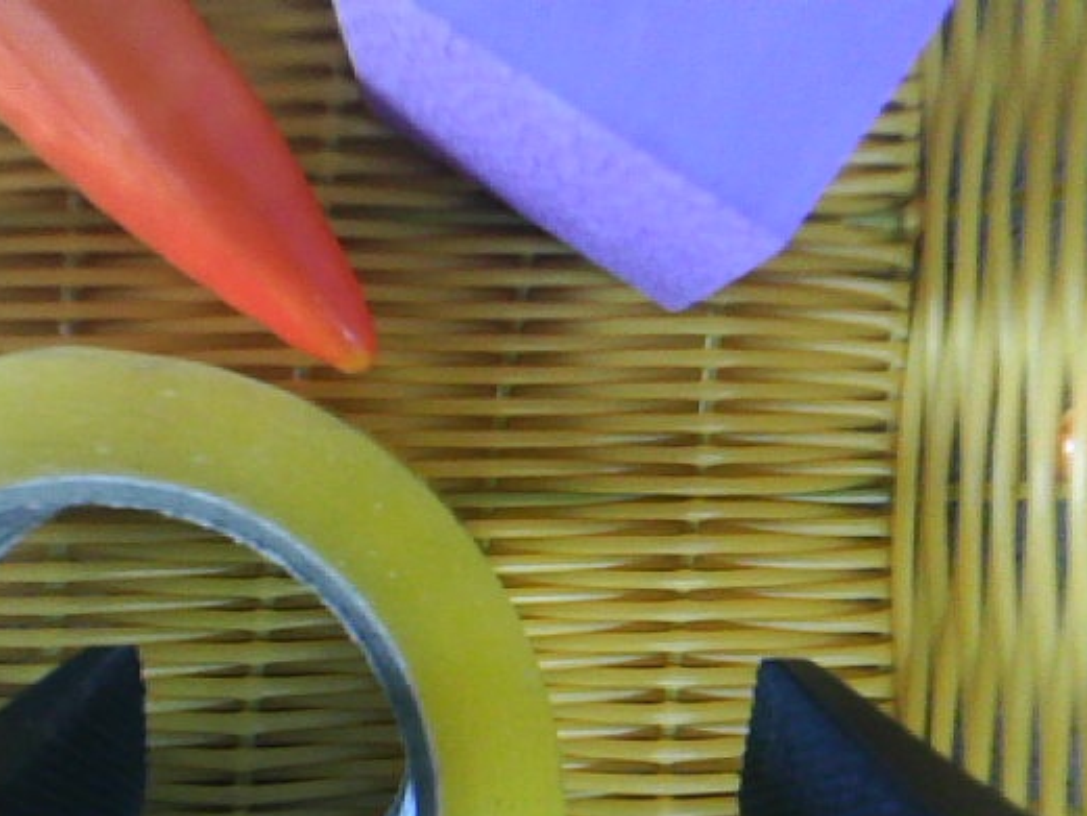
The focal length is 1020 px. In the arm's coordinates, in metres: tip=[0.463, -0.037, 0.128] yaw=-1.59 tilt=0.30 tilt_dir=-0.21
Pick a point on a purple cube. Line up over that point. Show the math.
Purple cube: at (666, 126)
Where the gripper would land: (472, 739)
Gap right in the picture ≈ 0.022 m
Gap up in the picture ≈ 0.069 m
Picture right, in the arm's axes = (cos(yaw), sin(yaw)) = (cos(-1.59), sin(-1.59)) = (-0.019, -1.000)
Picture up, in the arm's axes = (-sin(yaw), cos(yaw)) = (1.000, -0.019)
Move = gap right × picture right + gap up × picture up = 0.022 × (-0.019, -1.000) + 0.069 × (1.000, -0.019) = (0.069, -0.023) m
Target = tip + move = (0.463, -0.037) + (0.069, -0.023) = (0.532, -0.060) m
Length of the move = √(0.069² + (-0.023)²) = 0.073 m
Lined up already (within 0.02 m)? 0.073 ≥ 0.02, so no
